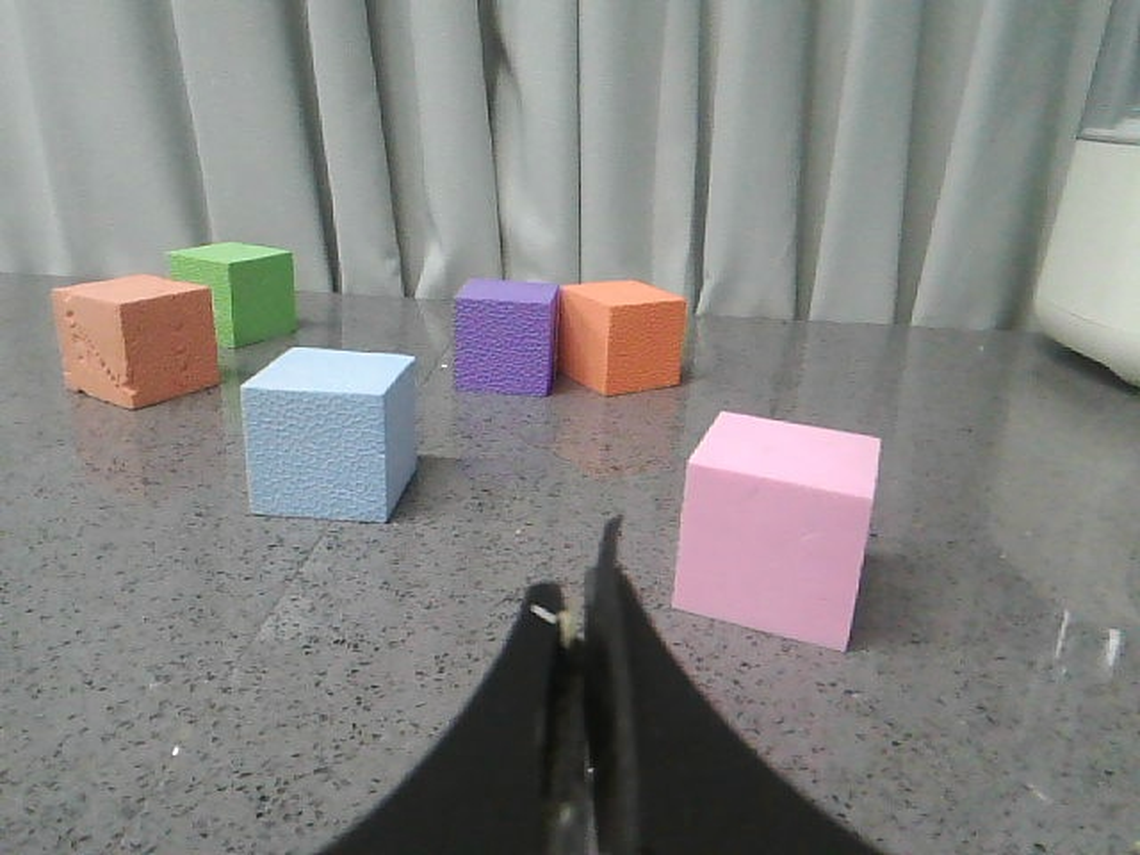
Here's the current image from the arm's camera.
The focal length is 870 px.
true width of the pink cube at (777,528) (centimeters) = 6.3
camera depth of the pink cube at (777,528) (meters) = 0.300
